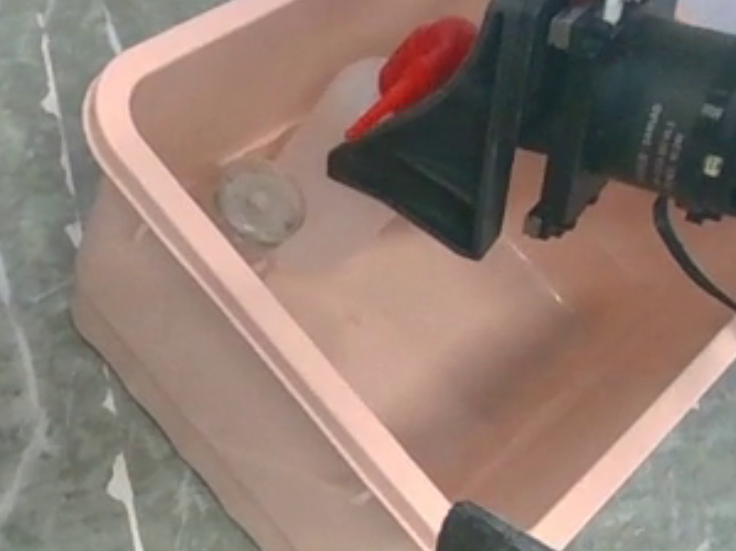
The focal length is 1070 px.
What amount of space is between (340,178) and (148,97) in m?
0.105

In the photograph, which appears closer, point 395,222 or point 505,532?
point 505,532

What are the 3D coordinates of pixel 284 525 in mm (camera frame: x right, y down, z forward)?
(-32, 96, 402)

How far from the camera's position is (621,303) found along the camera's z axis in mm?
562

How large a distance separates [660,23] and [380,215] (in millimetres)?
156

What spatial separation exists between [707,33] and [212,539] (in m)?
0.263

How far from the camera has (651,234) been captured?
0.550 m

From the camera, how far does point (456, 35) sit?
1.391 feet

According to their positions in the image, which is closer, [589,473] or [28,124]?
[589,473]

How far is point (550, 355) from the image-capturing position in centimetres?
57.3

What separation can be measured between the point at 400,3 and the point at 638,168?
0.523ft

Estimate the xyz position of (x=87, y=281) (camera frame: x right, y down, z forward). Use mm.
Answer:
(-109, 2, 404)

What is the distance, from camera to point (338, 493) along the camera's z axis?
350mm

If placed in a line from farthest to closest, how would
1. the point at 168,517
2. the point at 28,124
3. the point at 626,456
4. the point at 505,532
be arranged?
the point at 28,124 > the point at 168,517 > the point at 626,456 > the point at 505,532

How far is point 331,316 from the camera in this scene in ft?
1.713

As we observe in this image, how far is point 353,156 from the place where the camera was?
43.2 cm

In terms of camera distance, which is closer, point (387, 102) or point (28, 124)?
point (387, 102)

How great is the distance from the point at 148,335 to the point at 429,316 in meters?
0.193

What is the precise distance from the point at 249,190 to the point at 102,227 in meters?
0.069

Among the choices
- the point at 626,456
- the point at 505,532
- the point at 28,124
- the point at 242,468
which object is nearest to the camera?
the point at 505,532

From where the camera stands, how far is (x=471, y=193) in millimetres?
406

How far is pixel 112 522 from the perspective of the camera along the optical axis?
16.54 inches

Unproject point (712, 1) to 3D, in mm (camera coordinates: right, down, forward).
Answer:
(221, -178, 772)
